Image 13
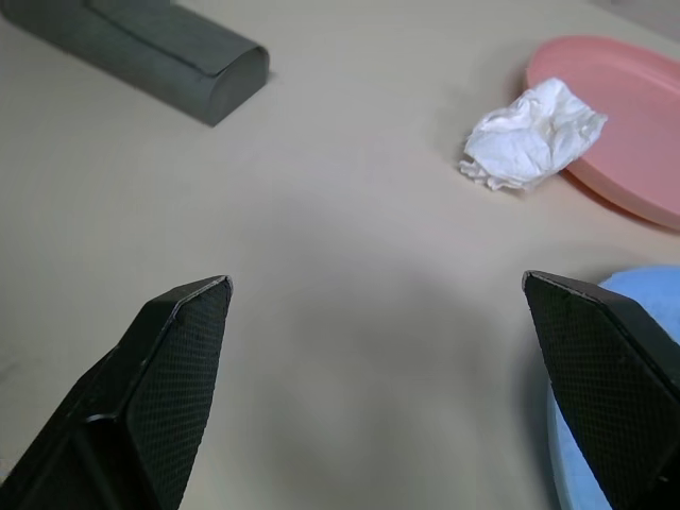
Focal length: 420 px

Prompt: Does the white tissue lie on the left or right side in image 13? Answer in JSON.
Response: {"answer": "right"}

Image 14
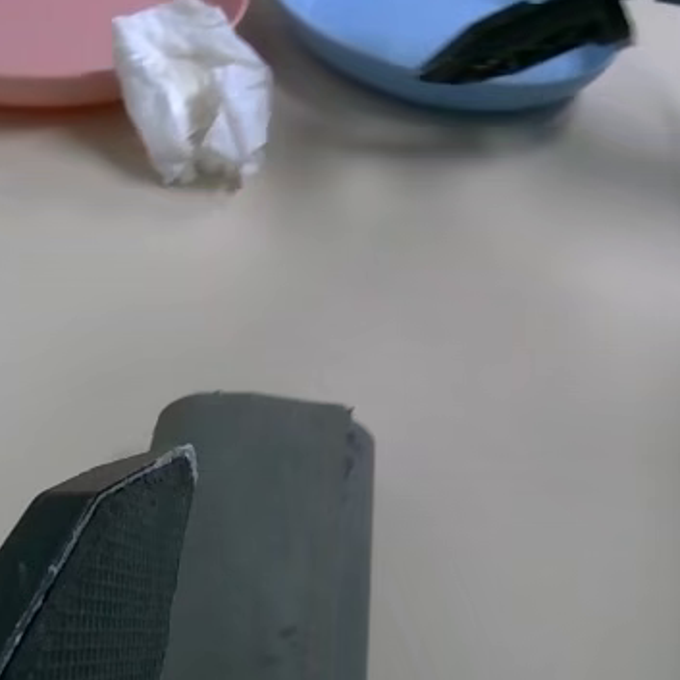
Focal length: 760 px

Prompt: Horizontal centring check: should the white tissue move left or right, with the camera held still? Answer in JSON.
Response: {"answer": "right"}

